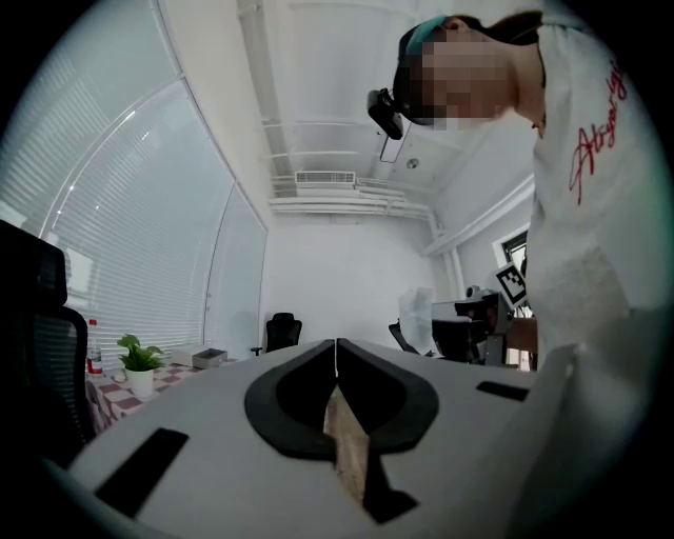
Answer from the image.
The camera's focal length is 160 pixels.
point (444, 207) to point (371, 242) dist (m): 1.49
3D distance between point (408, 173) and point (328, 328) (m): 2.88
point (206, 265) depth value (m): 1.06
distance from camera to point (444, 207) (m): 2.39
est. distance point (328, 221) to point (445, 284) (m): 2.47
